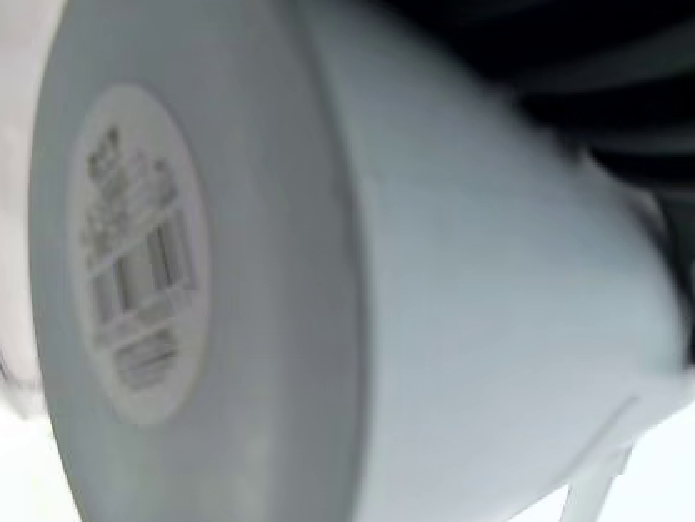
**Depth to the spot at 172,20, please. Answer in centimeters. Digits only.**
5.6

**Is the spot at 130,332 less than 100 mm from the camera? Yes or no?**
yes

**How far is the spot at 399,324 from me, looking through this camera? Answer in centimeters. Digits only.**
4.4

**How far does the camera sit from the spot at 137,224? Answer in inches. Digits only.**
2.4

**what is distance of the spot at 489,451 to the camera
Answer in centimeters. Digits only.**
5.5

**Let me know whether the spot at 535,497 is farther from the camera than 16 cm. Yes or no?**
no

